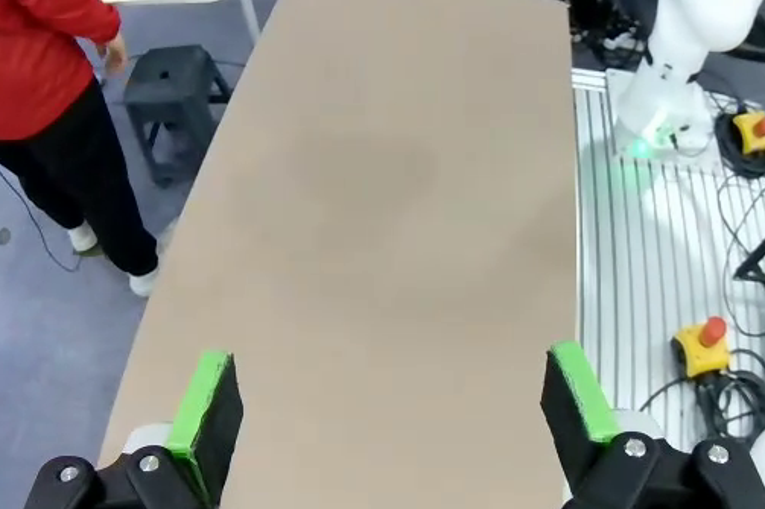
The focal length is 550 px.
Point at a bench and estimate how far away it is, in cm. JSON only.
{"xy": [408, 172], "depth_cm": 84.6}
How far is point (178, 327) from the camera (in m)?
0.722
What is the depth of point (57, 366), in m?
1.575
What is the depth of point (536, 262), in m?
0.762
